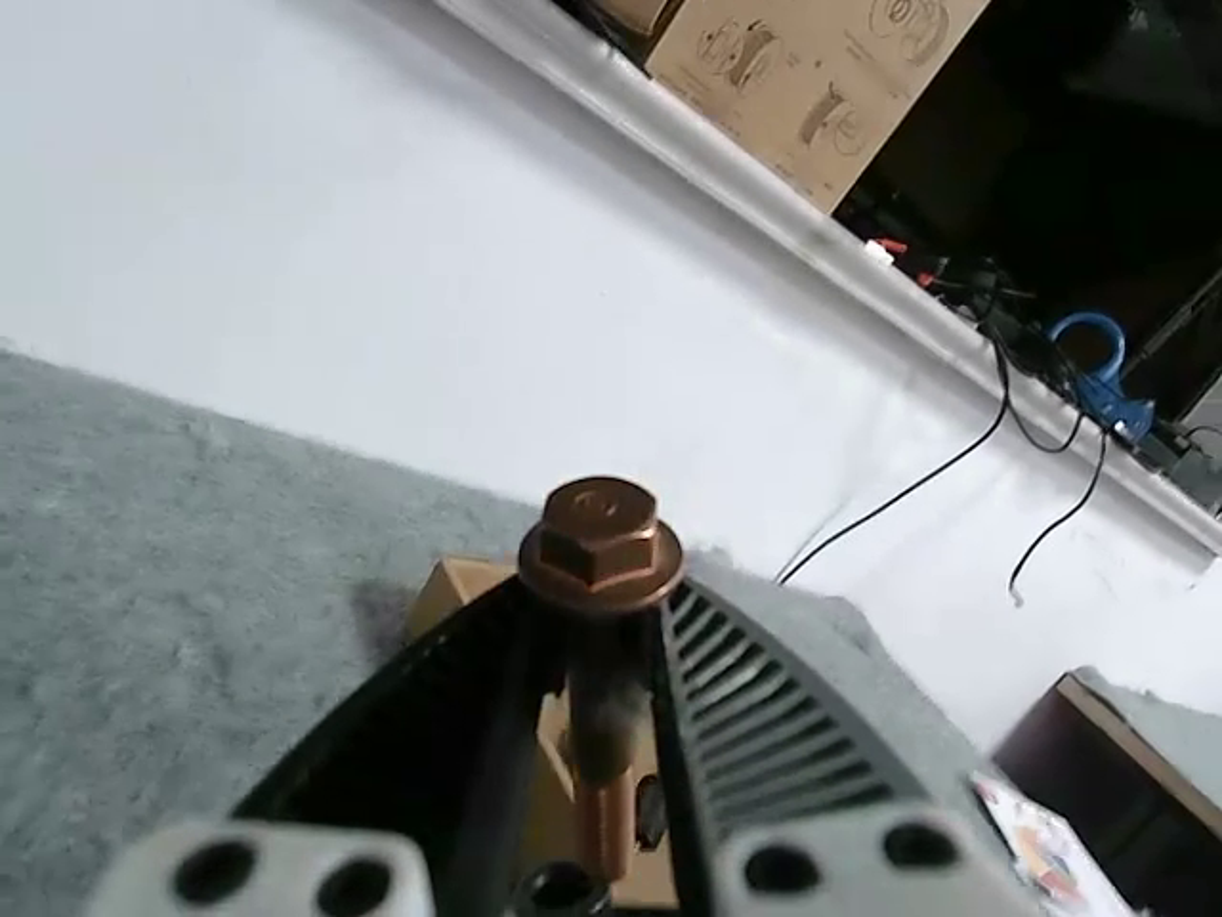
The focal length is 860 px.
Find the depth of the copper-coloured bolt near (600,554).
Roughly 114 mm.
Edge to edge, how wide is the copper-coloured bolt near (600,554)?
Roughly 22 mm.
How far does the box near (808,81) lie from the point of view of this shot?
Roughly 547 mm.
